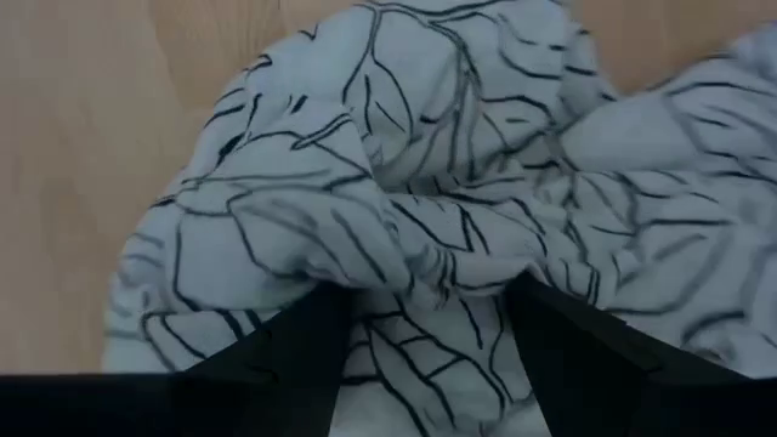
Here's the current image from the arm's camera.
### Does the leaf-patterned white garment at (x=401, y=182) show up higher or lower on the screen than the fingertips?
higher

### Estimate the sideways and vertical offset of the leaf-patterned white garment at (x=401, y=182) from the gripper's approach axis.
0.8 centimeters to the left, then 2.7 centimeters up

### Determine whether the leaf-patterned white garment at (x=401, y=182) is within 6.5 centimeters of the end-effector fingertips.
yep

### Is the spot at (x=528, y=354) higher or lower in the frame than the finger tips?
lower

